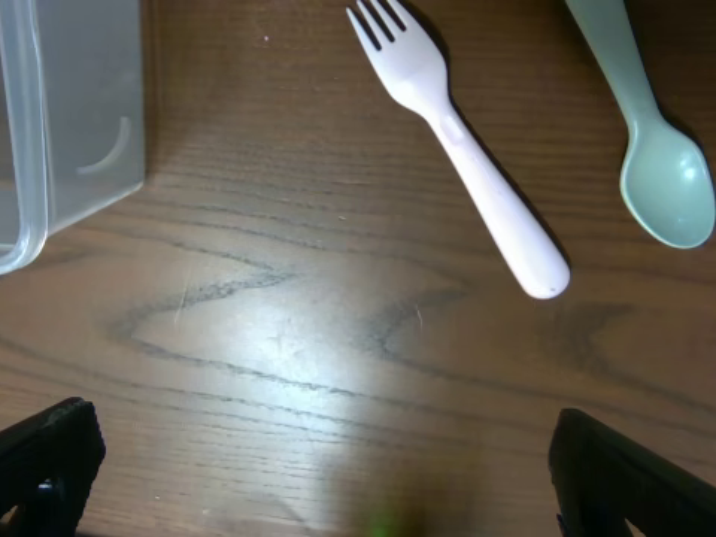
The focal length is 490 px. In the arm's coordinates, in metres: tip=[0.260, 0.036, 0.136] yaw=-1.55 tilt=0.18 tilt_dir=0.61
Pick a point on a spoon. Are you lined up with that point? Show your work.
Spoon: pixel (666, 173)
Where the gripper would land: (349, 253)
Offset right in the picture ≈ 0.132 m
Offset up in the picture ≈ 0.041 m
Picture right, in the arm's axes = (cos(yaw), sin(yaw)) = (cos(-1.55), sin(-1.55)) = (0.021, -1.000)
Picture up, in the arm's axes = (-sin(yaw), cos(yaw)) = (1.000, 0.021)
Move = offset right * picture right + offset up * picture up = 0.132 * (0.021, -1.000) + 0.041 * (1.000, 0.021) = (0.044, -0.131) m
Target = tip + move = (0.260, 0.036) + (0.044, -0.131) = (0.304, -0.095) m
Length of the move = sqrt(0.044^2 + (-0.131)^2) = 0.138 m
Lined up (within 0.02 m)? 0.138 >= 0.02, so no
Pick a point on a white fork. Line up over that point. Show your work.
White fork: pixel (403, 52)
Where the gripper would land: (349, 253)
Offset right in the picture ≈ 0.021 m
Offset up in the picture ≈ 0.090 m
Picture right, in the arm's axes = (cos(yaw), sin(yaw)) = (cos(-1.55), sin(-1.55)) = (0.021, -1.000)
Picture up, in the arm's axes = (-sin(yaw), cos(yaw)) = (1.000, 0.021)
Move = offset right * picture right + offset up * picture up = 0.021 * (0.021, -1.000) + 0.090 * (1.000, 0.021) = (0.090, -0.019) m
Target = tip + move = (0.260, 0.036) + (0.090, -0.019) = (0.350, 0.017) m
Length of the move = sqrt(0.090^2 + (-0.019)^2) = 0.092 m
Already lined up (within 0.02 m)? 0.092 >= 0.02, so no
